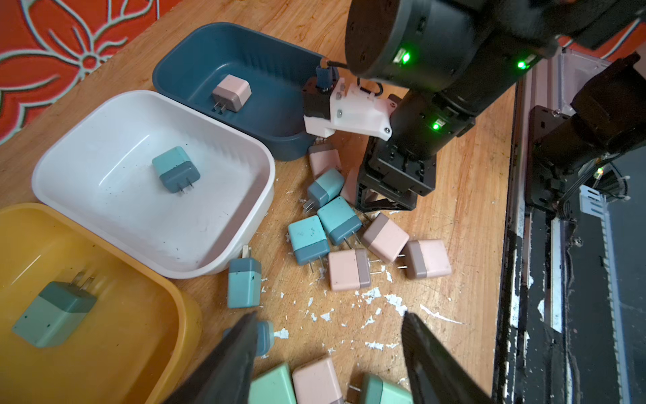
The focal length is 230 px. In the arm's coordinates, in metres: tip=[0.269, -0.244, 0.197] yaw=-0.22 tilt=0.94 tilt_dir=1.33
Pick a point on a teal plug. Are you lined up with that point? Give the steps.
Teal plug: pixel (245, 268)
Spot straight below the gripper: (321, 320)
Offset right in the image ~ -0.080 m
Offset up in the image ~ 0.045 m
Image right, in the arm's axes = (cos(yaw), sin(yaw)) = (cos(-0.22), sin(-0.22)) = (0.976, -0.218)
Image up, in the arm's axes = (-sin(yaw), cos(yaw)) = (0.218, 0.976)
Move = offset right * image right + offset up * image up = -0.080 * (0.976, -0.218) + 0.045 * (0.218, 0.976) = (-0.068, 0.061) m
Goal = tip + move = (0.269, -0.244) + (-0.068, 0.061) = (0.201, -0.183) m
Distance to move = sqrt((-0.068)**2 + 0.061**2) = 0.091 m
Lined up (within 0.02 m)? 0.091 >= 0.02, so no
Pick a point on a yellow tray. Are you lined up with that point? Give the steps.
Yellow tray: pixel (122, 359)
Spot straight below the gripper: (321, 320)
Offset right in the image ~ -0.205 m
Offset up in the image ~ -0.033 m
Image right, in the arm's axes = (cos(yaw), sin(yaw)) = (cos(-0.22), sin(-0.22)) = (0.976, -0.218)
Image up, in the arm's axes = (-sin(yaw), cos(yaw)) = (0.218, 0.976)
Move = offset right * image right + offset up * image up = -0.205 * (0.976, -0.218) + (-0.033) * (0.218, 0.976) = (-0.207, 0.012) m
Goal = tip + move = (0.269, -0.244) + (-0.207, 0.012) = (0.062, -0.232) m
Distance to move = sqrt((-0.207)**2 + 0.012**2) = 0.207 m
Lined up (within 0.02 m)? 0.207 >= 0.02, so no
